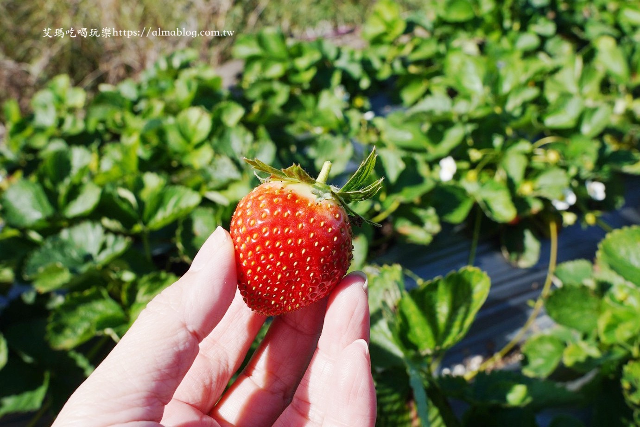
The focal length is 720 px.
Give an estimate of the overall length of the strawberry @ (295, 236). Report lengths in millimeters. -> Roughly 57 millimeters.
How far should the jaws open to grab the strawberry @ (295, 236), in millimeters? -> I'd say 36 millimeters.
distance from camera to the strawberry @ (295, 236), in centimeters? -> It's about 20.0 centimeters away.
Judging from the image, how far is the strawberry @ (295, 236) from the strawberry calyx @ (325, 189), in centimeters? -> They're about 1.7 centimeters apart.
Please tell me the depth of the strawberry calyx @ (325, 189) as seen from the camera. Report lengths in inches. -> Somewhere near 8.1 inches.
